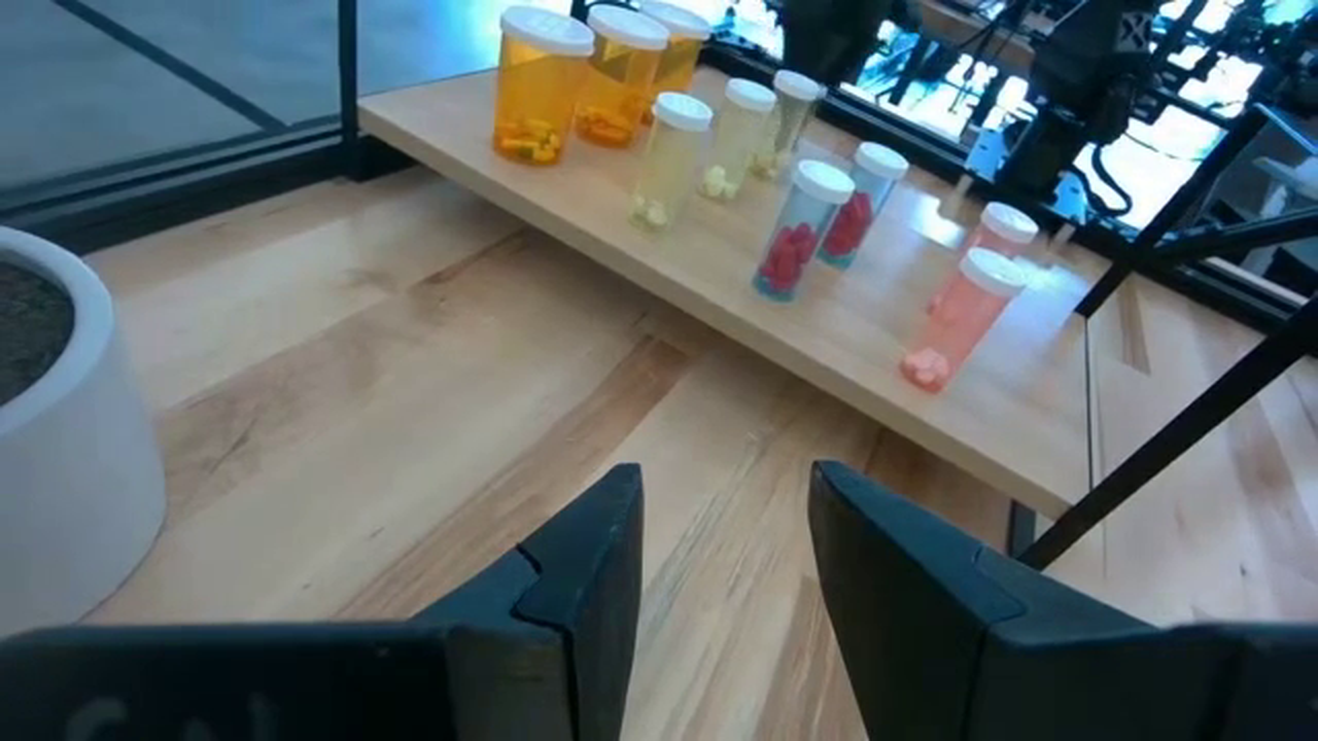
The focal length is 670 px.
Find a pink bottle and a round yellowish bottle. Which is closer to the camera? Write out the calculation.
Pink bottle: pixel (985, 285), depth: about 26.4 cm
Round yellowish bottle: pixel (684, 116), depth: about 29.2 cm
Compare the depths: 26.4 < 29.2
Closer to the camera: pink bottle
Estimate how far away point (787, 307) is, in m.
0.312
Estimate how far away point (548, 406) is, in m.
0.278
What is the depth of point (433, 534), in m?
0.220
